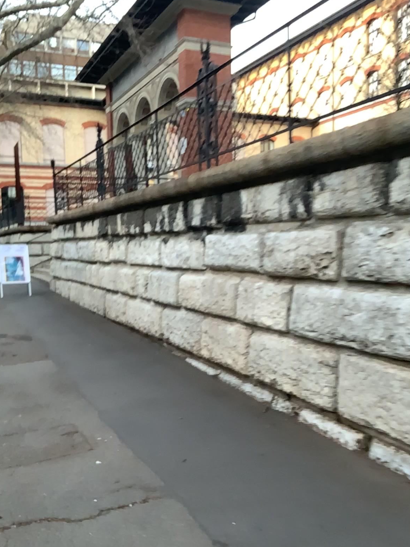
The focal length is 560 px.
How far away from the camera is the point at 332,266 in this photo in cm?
402

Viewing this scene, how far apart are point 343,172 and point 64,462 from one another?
2674 millimetres

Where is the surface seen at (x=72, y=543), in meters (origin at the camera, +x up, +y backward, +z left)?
(-1.23, -2.54, 0.61)

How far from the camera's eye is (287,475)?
3.26 metres

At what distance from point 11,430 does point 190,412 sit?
53.4 inches

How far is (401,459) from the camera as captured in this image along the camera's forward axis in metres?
3.33

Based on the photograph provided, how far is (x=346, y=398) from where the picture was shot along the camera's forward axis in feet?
12.4

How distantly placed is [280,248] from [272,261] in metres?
0.14

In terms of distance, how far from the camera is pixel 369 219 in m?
3.70

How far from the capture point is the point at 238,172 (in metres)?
4.93

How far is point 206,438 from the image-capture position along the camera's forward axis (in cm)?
386

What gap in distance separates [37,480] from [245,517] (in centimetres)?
122

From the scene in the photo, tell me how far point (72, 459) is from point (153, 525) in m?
0.97

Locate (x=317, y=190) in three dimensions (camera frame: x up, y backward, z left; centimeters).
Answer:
(62, -423, -84)

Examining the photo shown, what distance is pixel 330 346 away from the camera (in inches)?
156

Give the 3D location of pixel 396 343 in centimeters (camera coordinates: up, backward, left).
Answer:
(-42, -336, -114)

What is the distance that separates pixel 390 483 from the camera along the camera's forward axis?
3.13 meters
